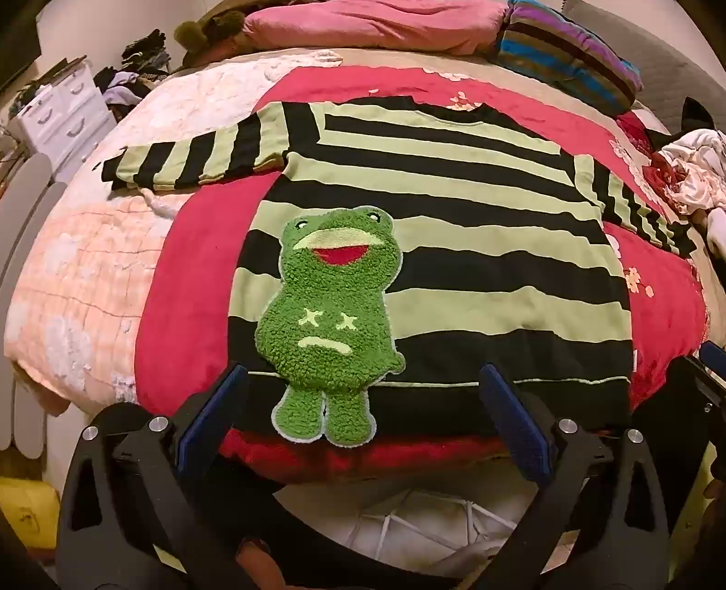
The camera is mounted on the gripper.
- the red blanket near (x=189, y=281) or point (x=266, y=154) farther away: point (x=266, y=154)
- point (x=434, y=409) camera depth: 18.3 centimetres
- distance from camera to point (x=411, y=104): 38.8 centimetres
